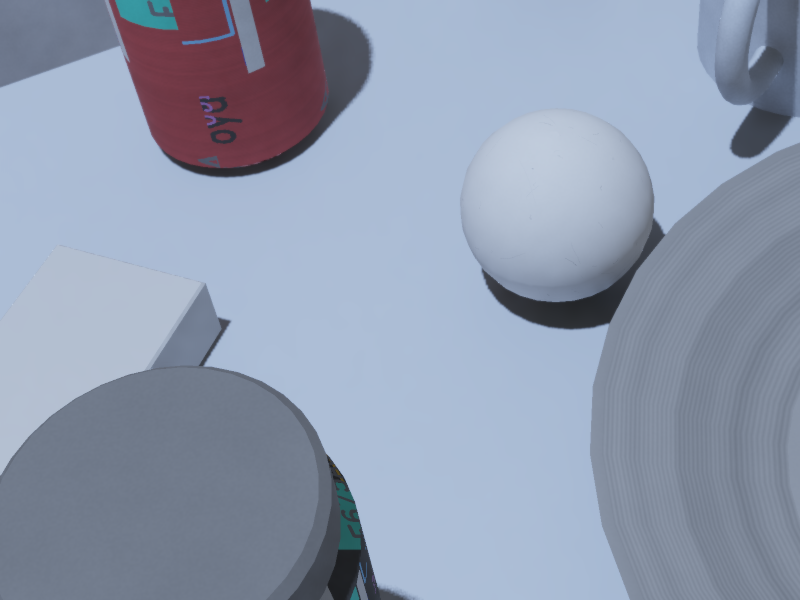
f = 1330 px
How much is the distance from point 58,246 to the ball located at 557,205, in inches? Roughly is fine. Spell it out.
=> Six inches.
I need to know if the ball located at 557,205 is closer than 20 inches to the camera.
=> Yes.
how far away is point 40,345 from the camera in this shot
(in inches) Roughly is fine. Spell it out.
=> Fifteen inches.
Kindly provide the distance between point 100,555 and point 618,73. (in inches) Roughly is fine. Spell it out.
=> Twelve inches.
